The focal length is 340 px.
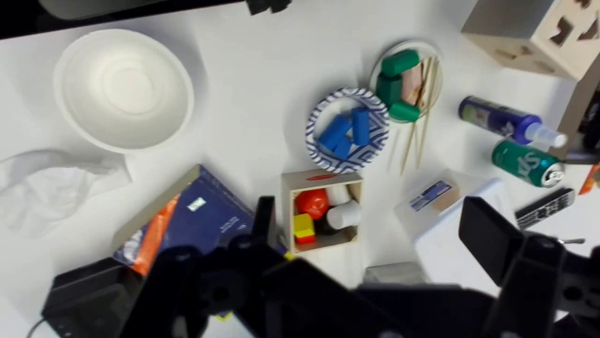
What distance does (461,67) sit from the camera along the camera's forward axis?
0.649 metres

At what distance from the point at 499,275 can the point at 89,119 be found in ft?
1.607

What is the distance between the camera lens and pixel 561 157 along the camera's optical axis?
0.803 meters

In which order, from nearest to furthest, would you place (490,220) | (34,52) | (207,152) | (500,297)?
(500,297) < (490,220) < (34,52) < (207,152)

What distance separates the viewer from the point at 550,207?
0.876 m

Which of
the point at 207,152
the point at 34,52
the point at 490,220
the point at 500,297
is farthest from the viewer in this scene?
the point at 207,152

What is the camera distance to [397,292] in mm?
95

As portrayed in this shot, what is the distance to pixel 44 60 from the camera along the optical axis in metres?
0.444

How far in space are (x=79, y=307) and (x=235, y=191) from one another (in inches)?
11.59

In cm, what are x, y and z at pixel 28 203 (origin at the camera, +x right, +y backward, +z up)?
(-39.7, -49.9, -4.8)

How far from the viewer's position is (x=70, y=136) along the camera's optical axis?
492 mm

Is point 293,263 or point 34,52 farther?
point 34,52

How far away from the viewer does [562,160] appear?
0.805 meters

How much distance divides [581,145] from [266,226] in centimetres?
95.3

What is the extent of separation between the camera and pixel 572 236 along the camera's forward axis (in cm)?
99.0

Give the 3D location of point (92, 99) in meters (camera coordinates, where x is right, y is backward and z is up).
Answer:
(-0.279, -0.459, 0.094)

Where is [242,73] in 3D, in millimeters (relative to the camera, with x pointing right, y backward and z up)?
(-93, -532, 149)

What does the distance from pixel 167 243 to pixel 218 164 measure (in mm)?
153

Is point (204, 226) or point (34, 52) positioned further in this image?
point (204, 226)

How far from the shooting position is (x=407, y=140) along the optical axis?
0.674 m

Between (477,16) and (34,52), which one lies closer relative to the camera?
(34,52)

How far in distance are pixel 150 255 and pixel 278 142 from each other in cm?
28.1

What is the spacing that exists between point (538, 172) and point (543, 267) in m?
0.666
